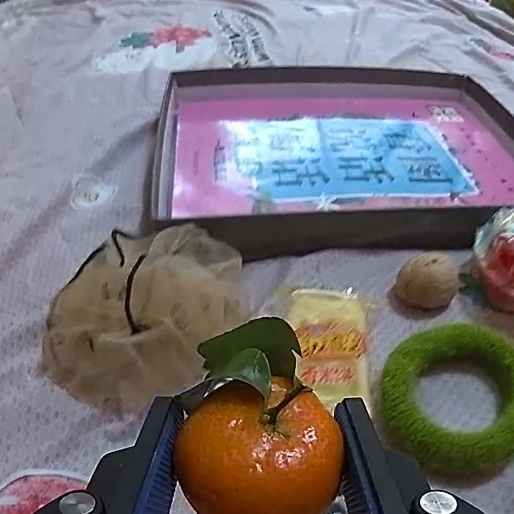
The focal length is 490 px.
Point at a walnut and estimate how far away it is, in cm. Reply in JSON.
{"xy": [427, 281], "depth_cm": 24.0}
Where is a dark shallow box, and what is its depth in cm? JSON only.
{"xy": [377, 228], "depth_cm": 28.3}
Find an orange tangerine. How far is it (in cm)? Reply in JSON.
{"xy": [260, 474], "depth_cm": 9.2}
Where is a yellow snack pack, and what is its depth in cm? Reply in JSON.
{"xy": [331, 344], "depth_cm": 20.9}
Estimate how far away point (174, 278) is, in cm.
21.0
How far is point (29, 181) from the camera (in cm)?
33.1
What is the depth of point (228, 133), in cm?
38.9
